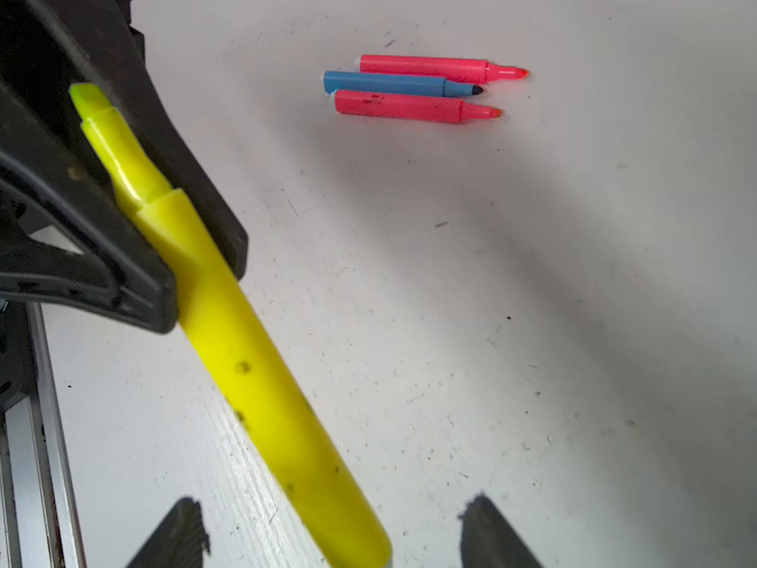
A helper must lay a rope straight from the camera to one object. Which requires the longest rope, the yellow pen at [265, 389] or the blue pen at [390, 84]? the blue pen
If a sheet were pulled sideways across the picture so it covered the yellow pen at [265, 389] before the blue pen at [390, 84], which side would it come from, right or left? left
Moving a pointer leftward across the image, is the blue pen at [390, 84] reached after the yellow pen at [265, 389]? no
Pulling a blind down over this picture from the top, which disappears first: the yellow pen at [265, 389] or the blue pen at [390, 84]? the blue pen
